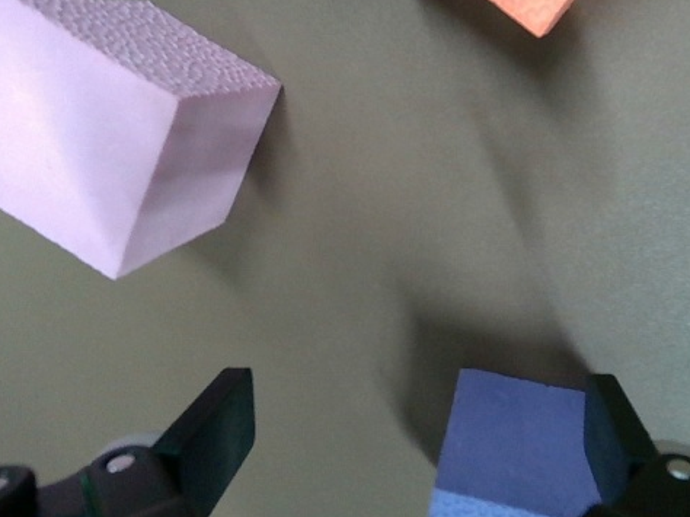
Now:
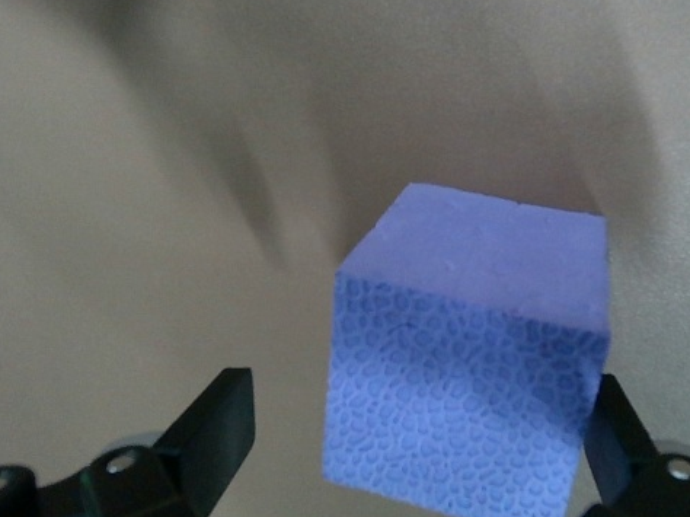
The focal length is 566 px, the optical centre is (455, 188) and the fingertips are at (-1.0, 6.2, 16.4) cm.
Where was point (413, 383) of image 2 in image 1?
out of view
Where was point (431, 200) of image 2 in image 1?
[482, 390]
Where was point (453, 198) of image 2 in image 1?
[498, 387]
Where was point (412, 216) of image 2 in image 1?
[472, 414]
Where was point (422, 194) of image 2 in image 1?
[474, 383]
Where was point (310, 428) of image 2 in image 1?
out of view
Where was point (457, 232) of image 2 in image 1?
[508, 429]
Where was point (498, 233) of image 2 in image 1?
[538, 427]
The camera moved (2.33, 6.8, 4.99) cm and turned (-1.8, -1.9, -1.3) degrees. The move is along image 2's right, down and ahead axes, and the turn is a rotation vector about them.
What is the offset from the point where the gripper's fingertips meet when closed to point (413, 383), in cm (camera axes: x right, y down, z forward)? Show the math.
In image 1: out of view, so can't triangulate
Estimated depth ~ 12.3 cm
Right of the camera = (x - centre x) * depth / focal length = (413 - 455) * 12.3 / 566 = -0.9 cm
Down from the camera = (y - centre y) * depth / focal length = (383 - 188) * 12.3 / 566 = 4.2 cm
From the fingertips = (right, down, depth) - fingertips = (-0.9, 4.2, 12.3) - (-1.0, 6.2, 16.4) = (0.1, -2.0, -4.1) cm
Is that point where the fingertips would close? no
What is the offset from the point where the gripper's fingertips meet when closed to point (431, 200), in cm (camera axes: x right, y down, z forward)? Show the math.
In image 1: (482, 390)
Lens distortion: small
With the camera's turn undone = (482, 390) rotated by (1.8, 1.9, 1.3) degrees = (496, 371)
Parallax in y = 371 - 200 = 171 px
Pixels from centre = 371 - 188 = 183 px
Depth = (focal length * move down - pixels from centre * move ahead) / parallax = (566 * 6.8 - 183 * 4.99) / 171 = (3848.8 - 913.17) / 171 = 2935.63 / 171 = 17.2 cm
Right of the camera = (x - centre x) * depth / focal length = (431 - 455) * 17.2 / 566 = -0.7 cm
Down from the camera = (y - centre y) * depth / focal length = (200 - 188) * 17.2 / 566 = 0.4 cm
From the fingertips = (right, down, depth) - fingertips = (-0.7, 0.4, 17.2) - (-1.0, 6.2, 16.4) = (0.3, -5.8, 0.8) cm
Is that point where the fingertips would close? no
